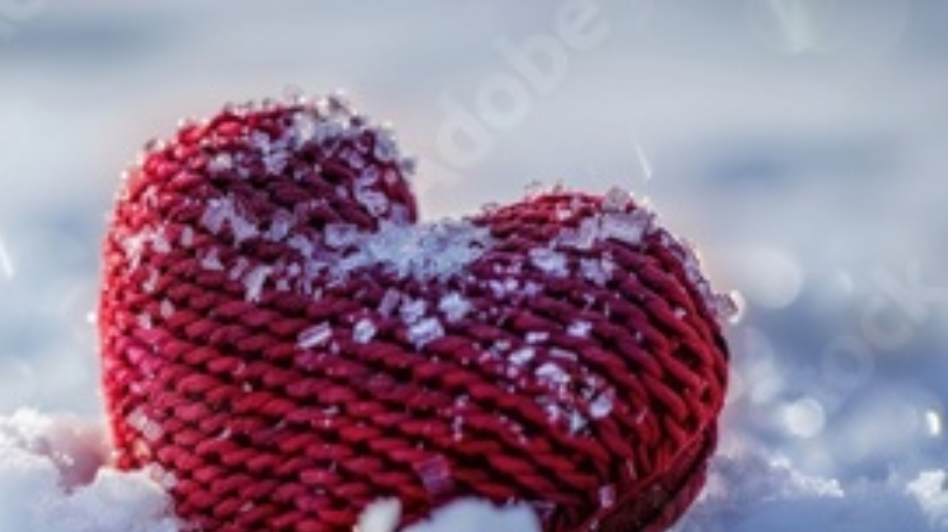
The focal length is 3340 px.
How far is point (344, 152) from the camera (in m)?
0.45
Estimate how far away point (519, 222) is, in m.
0.43
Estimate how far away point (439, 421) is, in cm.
41.3
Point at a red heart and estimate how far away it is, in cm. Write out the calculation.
Position in the image: (393, 351)
Endpoints: (99, 302), (722, 400)
Size in pixels = sqrt((722 - 99)**2 + (400 - 302)**2) = 631 px
True size ~ 8.0 cm
Distance = focal length * true size / size in pixels = 3340 * 8.0 / 631 = 42.3 cm
